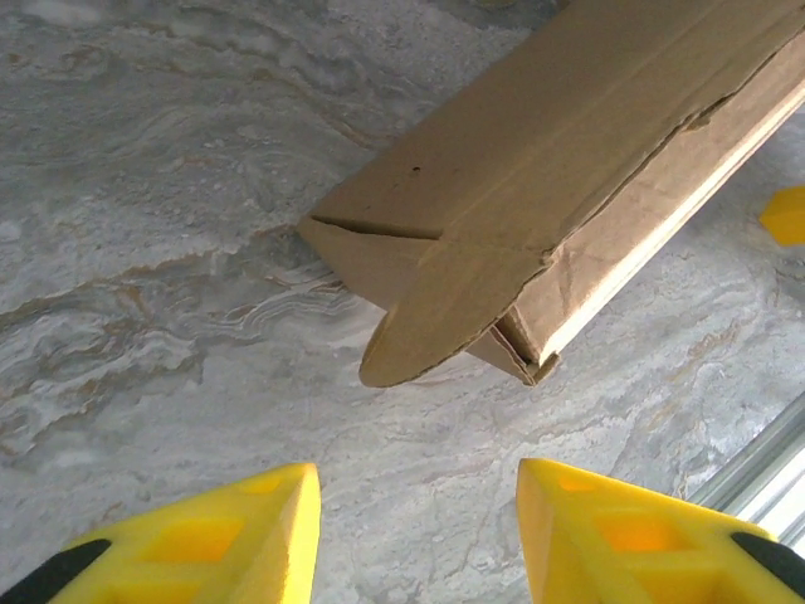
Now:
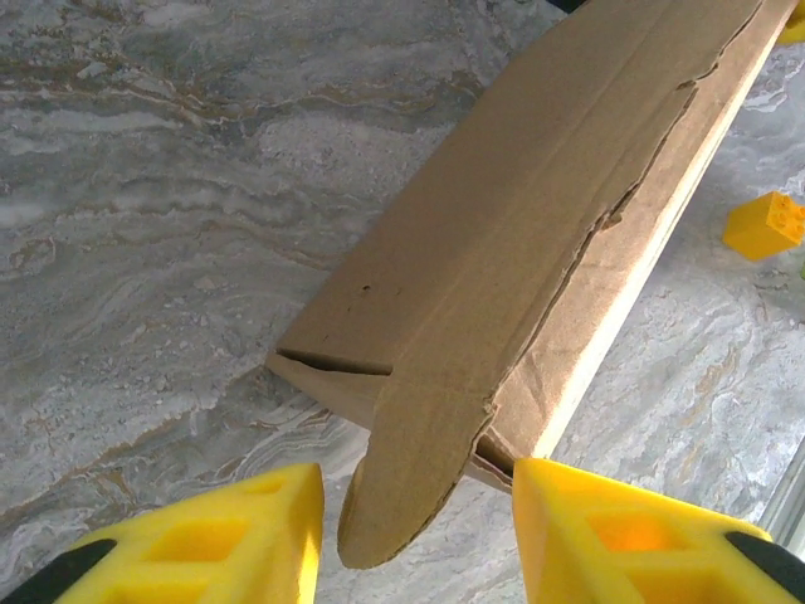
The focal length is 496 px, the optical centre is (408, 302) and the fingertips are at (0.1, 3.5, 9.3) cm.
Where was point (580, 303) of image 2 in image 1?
[625, 218]
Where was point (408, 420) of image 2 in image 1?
[454, 271]
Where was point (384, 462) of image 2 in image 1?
[422, 304]
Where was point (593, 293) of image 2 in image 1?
[639, 212]
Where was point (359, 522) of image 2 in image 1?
[385, 350]
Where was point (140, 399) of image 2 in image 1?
[167, 228]
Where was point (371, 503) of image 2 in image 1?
[402, 335]
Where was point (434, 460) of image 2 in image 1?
[478, 300]
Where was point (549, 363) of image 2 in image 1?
[582, 265]
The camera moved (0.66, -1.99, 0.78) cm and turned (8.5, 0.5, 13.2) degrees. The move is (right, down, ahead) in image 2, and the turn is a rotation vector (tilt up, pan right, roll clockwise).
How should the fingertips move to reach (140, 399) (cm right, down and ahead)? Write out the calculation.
In image 1: (167, 228)
Lens distortion: small
With the camera's turn undone = (167, 228) rotated by (-8.5, -0.5, -13.2) degrees = (160, 359)
Parallax in y = 359 - 399 = -40 px
Pixels from centre = 359 - 302 = 57 px
Depth = (focal length · move down - pixels from centre · move ahead) / parallax = (496 · (-1.99) - 57 · 0.78) / (-40) = (-987.04 - 44.46) / (-40) = -1031.5 / (-40) = 25.8 cm
Right of the camera ≈ -14.1 cm
Down from the camera ≈ 5.1 cm
Offset = (right, down, depth) - fingertips = (-14.1, 5.1, 25.8) - (0.1, 3.5, 9.3) = (-14.2, 1.6, 16.5) cm
Is that point where the fingertips would close? no
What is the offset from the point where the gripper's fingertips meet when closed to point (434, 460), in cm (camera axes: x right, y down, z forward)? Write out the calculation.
In image 1: (478, 300)
Lens distortion: small
With the camera's turn undone = (478, 300) rotated by (-8.5, -0.5, -13.2) degrees = (480, 358)
Parallax in y = 358 - 460 = -102 px
Pixels from centre = 358 - 302 = 56 px
Depth = (focal length · move down - pixels from centre · move ahead) / parallax = (496 · (-1.99) - 56 · 0.78) / (-102) = (-987.04 - 43.68) / (-102) = -1030.72 / (-102) = 10.1 cm
Right of the camera = (x - centre x) · depth / focal length = (434 - 408) · 10.1 / 496 = 0.5 cm
Down from the camera = (y - centre y) · depth / focal length = (460 - 302) · 10.1 / 496 = 3.2 cm
Offset = (right, down, depth) - fingertips = (0.5, 3.2, 10.1) - (0.1, 3.5, 9.3) = (0.4, -0.3, 0.8) cm
Is that point where the fingertips would close? maybe
